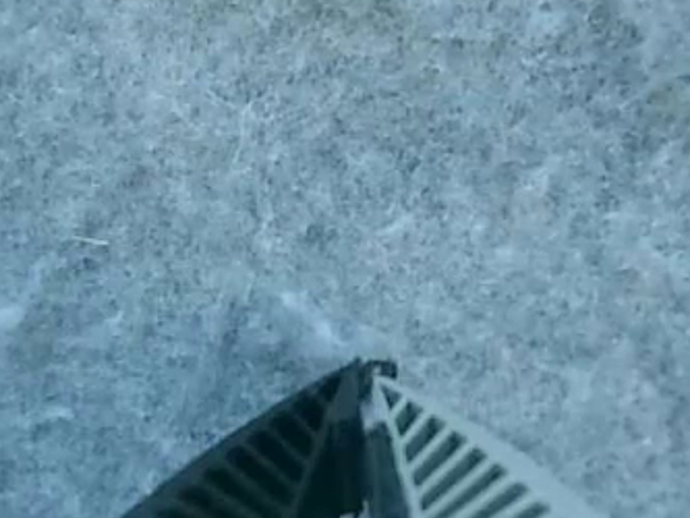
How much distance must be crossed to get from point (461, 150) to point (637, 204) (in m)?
0.03

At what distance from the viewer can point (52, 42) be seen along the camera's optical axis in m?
0.15

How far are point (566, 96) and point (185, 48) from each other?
59 millimetres

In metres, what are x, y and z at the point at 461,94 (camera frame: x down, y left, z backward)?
(-0.024, -0.017, -0.137)

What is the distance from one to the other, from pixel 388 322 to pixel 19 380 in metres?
0.06

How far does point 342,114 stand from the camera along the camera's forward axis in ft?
0.46

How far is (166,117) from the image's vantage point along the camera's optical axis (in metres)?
0.15

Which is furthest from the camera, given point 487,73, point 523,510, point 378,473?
point 487,73

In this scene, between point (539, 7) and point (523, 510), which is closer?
point (523, 510)

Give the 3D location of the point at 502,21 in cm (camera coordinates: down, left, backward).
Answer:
(-3.5, -2.3, -13.6)

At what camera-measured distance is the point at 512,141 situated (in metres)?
0.13

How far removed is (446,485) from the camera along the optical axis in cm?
10.1

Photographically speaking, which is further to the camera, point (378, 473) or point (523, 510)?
point (378, 473)

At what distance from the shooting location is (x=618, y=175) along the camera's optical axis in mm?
130

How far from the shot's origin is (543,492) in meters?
0.10

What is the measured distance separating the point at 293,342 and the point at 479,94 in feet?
0.15

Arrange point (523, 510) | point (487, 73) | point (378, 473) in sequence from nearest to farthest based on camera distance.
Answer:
1. point (523, 510)
2. point (378, 473)
3. point (487, 73)

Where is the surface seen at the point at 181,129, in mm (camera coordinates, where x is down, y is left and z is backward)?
(-20, 25, -146)

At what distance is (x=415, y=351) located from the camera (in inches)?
5.33

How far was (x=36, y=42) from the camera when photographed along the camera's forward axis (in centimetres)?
15.3
